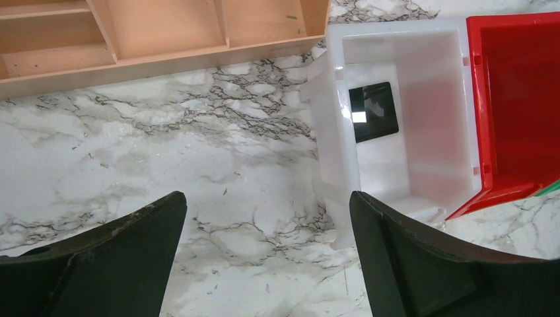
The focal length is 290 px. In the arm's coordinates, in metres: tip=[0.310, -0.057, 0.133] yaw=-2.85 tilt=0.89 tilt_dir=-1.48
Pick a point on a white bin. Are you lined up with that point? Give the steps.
White bin: at (415, 166)
Spot straight below the gripper: (242, 182)
Offset right in the image ≈ 0.176 m
Offset up in the image ≈ 0.014 m
Image right, in the arm's axes = (cos(yaw), sin(yaw)) = (cos(-2.85), sin(-2.85)) = (-0.958, -0.287)
Image up, in the arm's axes = (-sin(yaw), cos(yaw)) = (0.287, -0.958)
Move = offset right × image right + offset up × image up = 0.176 × (-0.958, -0.287) + 0.014 × (0.287, -0.958) = (-0.165, -0.064) m
Goal = tip + move = (0.310, -0.057) + (-0.165, -0.064) = (0.145, -0.121) m
Distance to move = √((-0.165)² + (-0.064)²) = 0.177 m
Lined up (within 0.02 m)? 0.177 ≥ 0.02, so no
